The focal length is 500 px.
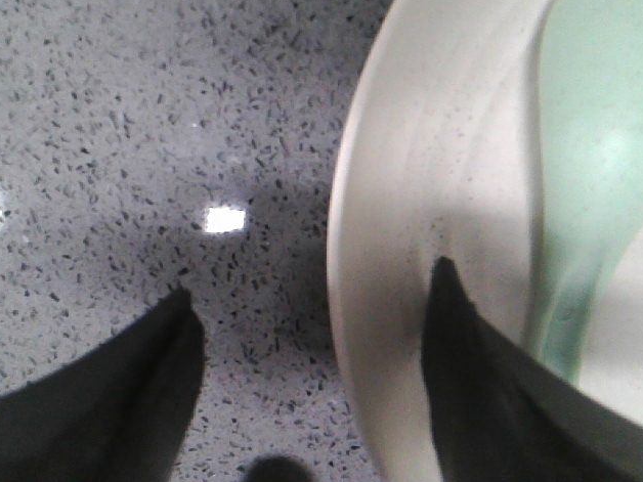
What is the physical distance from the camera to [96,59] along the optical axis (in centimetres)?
13.2

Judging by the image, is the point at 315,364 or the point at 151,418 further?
the point at 315,364

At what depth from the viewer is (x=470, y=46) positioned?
4.47 inches

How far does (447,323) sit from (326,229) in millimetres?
44

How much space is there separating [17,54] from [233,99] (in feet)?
0.20

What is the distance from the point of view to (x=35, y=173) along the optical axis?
139mm

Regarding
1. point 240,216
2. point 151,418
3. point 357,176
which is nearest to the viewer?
point 151,418

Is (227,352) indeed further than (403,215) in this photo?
Yes

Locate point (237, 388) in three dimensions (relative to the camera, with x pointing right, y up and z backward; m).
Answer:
(-0.024, -0.042, -0.146)

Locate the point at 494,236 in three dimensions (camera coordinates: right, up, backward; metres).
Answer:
(0.045, 0.001, -0.131)

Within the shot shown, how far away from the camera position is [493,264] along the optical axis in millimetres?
132

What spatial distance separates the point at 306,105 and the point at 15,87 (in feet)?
0.26

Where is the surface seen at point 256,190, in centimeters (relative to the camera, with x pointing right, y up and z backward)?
(-1.8, 1.4, -13.5)

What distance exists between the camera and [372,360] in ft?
0.39

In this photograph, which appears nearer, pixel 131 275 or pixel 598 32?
pixel 598 32

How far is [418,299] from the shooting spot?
0.430 ft

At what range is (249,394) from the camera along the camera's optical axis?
0.479 feet

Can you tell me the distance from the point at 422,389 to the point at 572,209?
0.06m

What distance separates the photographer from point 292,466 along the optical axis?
0.15 meters

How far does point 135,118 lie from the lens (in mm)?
134

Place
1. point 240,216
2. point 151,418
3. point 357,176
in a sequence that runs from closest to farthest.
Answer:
point 151,418 → point 357,176 → point 240,216
